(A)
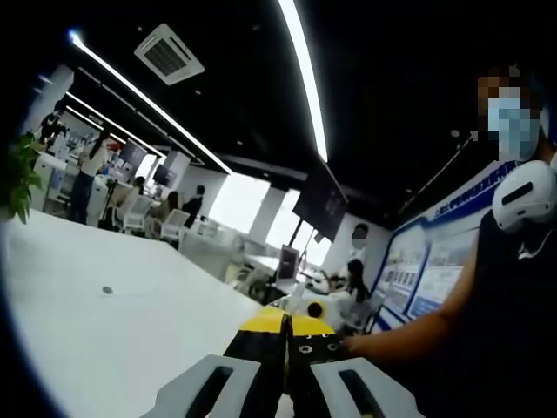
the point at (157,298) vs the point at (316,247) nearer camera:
The point at (157,298)
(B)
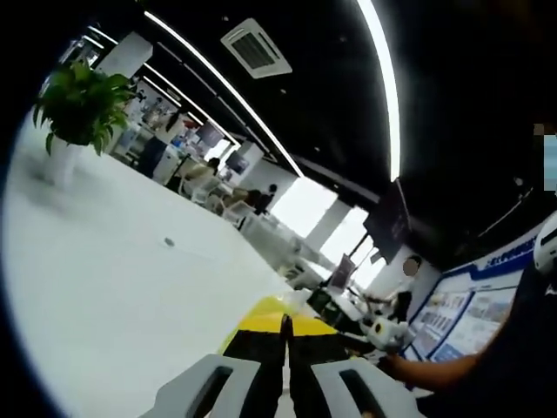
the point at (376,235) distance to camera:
0.98m
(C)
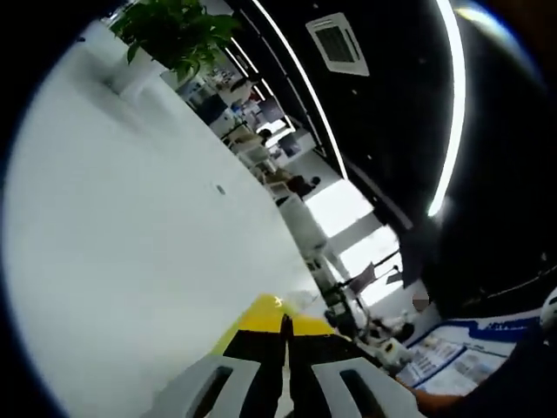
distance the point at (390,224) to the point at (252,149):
3.81m
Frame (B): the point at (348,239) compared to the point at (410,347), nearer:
The point at (410,347)
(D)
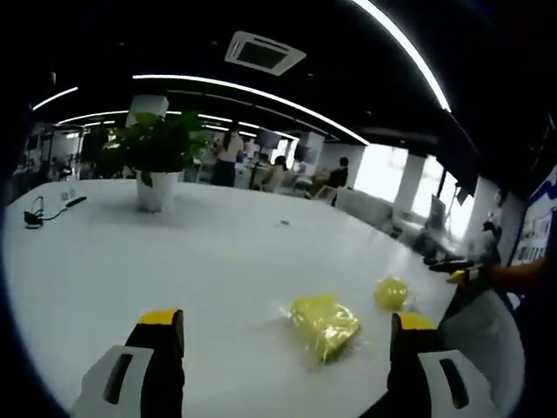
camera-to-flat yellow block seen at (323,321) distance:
0.22m
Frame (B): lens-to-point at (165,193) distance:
0.78m
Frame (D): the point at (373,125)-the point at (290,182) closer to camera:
The point at (290,182)
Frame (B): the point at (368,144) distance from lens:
2.70m
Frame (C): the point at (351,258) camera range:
4.39m
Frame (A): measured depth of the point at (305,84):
1.33m
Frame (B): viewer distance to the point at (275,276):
0.97m
